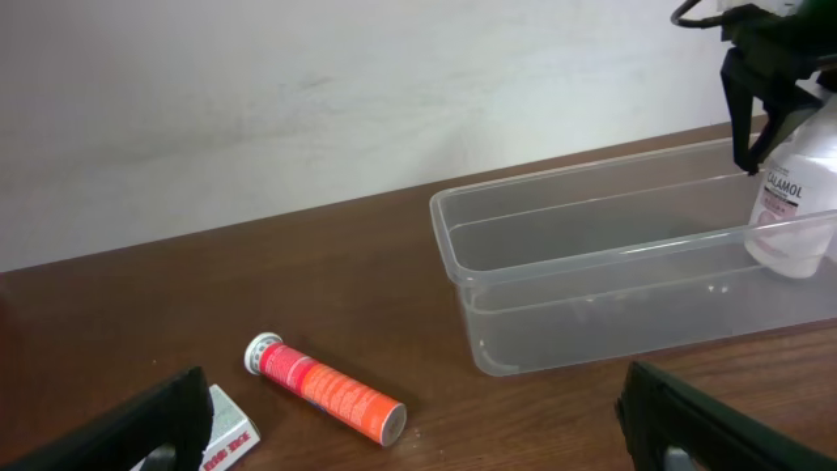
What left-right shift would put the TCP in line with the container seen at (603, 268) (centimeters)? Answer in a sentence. The TCP must translate sideways to align with the container seen at (603, 268), by 11 cm right.
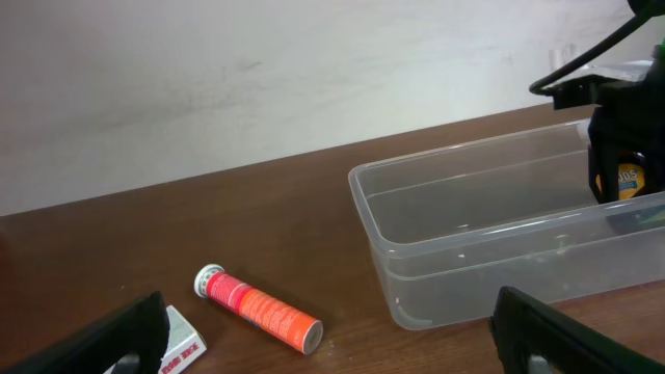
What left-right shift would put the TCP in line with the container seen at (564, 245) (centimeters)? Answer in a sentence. The TCP must translate sideways to align with the container seen at (564, 245), by 17 cm right.
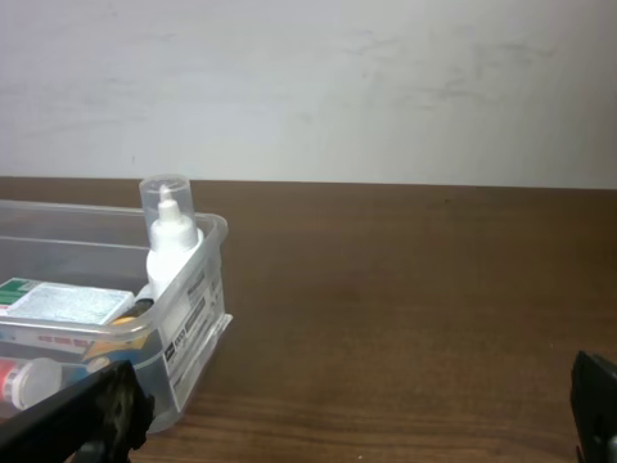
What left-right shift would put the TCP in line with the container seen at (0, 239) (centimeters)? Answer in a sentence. The TCP must translate sideways to align with the container seen at (0, 239), by 30 cm left.
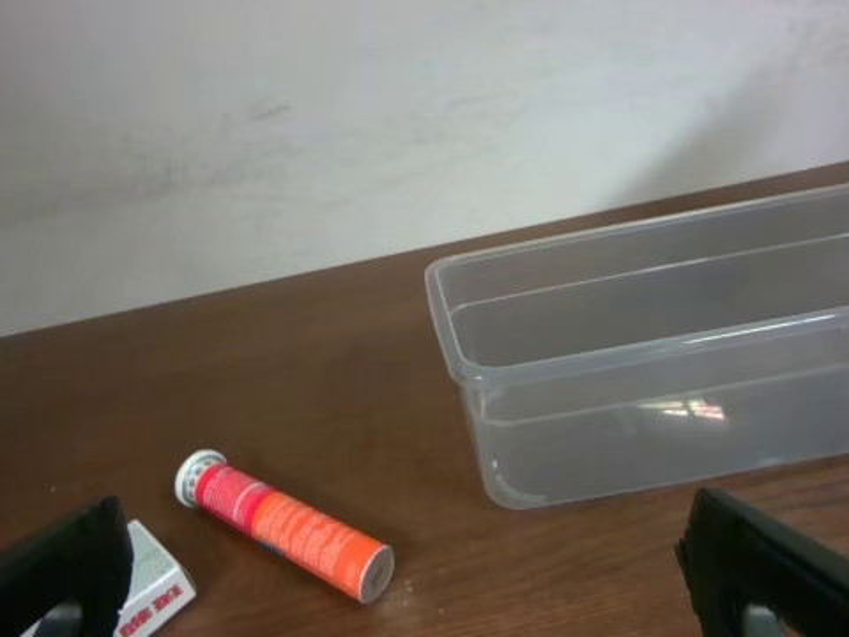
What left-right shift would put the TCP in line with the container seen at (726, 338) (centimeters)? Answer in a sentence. The TCP must translate sideways to align with the container seen at (726, 338), by 14 cm right.
